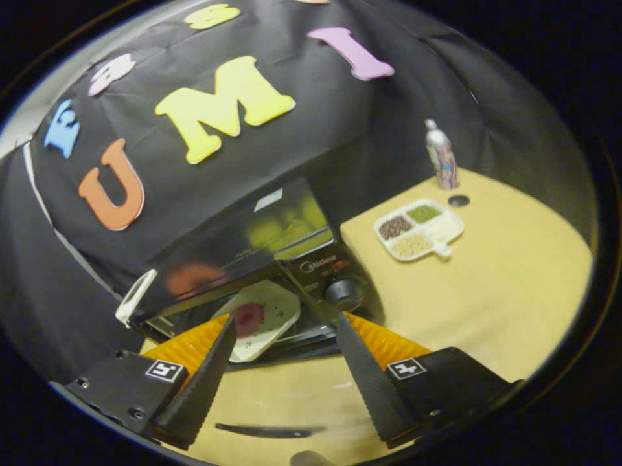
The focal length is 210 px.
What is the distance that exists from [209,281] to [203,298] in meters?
0.024

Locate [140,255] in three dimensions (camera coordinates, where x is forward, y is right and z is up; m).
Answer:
(0.567, -0.624, -0.095)

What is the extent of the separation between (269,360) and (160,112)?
2.468ft

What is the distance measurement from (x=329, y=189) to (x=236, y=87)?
436mm

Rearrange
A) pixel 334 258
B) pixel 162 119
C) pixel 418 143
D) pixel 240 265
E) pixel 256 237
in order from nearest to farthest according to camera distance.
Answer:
pixel 334 258 → pixel 240 265 → pixel 256 237 → pixel 162 119 → pixel 418 143

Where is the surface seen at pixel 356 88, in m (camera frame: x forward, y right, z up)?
(0.439, 0.148, 0.462)

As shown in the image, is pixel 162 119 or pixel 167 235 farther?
pixel 167 235

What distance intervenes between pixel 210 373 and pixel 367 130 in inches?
25.00

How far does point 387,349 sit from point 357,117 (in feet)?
1.951

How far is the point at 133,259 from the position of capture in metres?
0.568

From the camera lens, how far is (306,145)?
0.513 m

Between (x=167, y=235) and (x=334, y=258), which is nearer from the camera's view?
(x=334, y=258)

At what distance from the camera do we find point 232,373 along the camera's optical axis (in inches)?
10.95

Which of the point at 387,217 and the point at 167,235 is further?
the point at 167,235

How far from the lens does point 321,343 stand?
0.855ft

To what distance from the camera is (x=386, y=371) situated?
0.070 metres

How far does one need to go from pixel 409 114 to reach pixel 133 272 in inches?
47.17

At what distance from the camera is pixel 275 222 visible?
0.858 ft

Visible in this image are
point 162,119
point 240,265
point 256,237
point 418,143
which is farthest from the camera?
point 418,143

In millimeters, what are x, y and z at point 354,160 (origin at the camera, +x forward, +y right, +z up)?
(547, 127, 232)

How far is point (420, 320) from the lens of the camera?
0.241 m

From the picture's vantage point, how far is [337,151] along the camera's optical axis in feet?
1.737

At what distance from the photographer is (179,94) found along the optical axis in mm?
370
